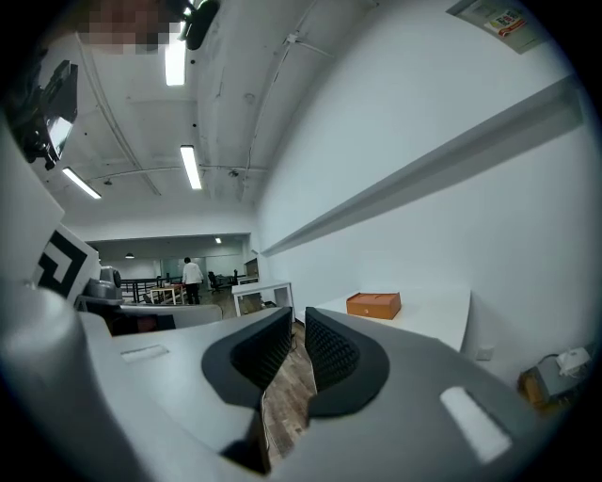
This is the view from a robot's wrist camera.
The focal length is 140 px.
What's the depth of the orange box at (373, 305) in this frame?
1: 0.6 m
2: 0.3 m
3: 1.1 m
1
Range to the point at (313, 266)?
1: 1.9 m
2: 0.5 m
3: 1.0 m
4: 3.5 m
1
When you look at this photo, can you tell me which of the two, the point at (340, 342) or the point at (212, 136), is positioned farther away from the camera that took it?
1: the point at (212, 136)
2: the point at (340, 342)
1
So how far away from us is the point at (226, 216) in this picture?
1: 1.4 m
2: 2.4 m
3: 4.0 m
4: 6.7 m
3
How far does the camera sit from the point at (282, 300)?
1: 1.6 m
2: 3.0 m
2
